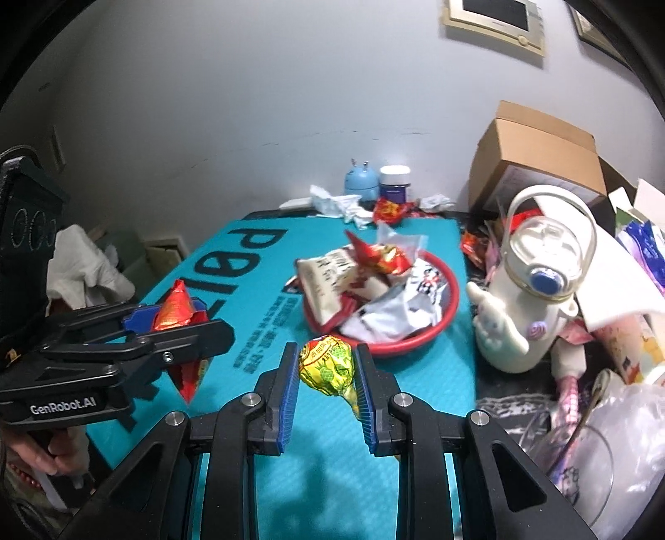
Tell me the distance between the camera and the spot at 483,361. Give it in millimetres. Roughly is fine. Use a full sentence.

The camera sees the spot at 483,361 at a depth of 246mm.

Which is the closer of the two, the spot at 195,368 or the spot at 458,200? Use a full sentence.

Of the spot at 195,368 and the spot at 458,200, the lower depth value goes to the spot at 195,368.

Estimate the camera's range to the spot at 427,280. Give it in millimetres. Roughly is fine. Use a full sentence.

The camera's distance to the spot at 427,280 comes out to 242mm.

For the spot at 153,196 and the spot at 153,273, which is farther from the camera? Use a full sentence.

Of the spot at 153,196 and the spot at 153,273, the one sitting further away is the spot at 153,273.

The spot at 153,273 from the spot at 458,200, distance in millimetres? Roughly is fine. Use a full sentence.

The 3D distance between the spot at 153,273 and the spot at 458,200 comes to 1337mm.

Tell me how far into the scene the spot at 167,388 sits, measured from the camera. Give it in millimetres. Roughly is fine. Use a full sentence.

The camera is separated from the spot at 167,388 by 279mm.

